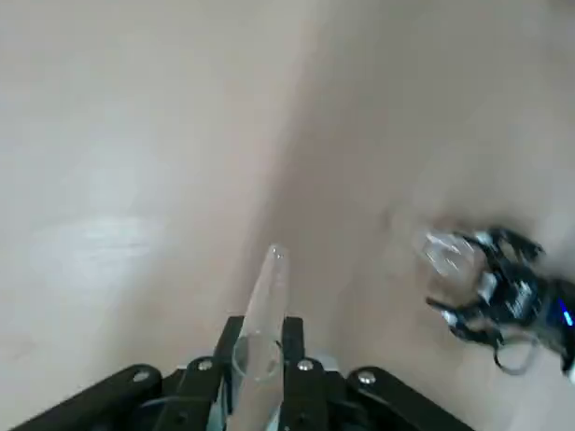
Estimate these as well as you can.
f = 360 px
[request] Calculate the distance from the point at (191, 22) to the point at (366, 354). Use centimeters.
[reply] 49.0
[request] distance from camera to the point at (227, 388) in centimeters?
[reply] 11.8
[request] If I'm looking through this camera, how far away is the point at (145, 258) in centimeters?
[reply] 46.4
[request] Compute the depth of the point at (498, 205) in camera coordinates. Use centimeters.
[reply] 49.1
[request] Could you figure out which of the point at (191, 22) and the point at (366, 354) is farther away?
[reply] point at (366, 354)
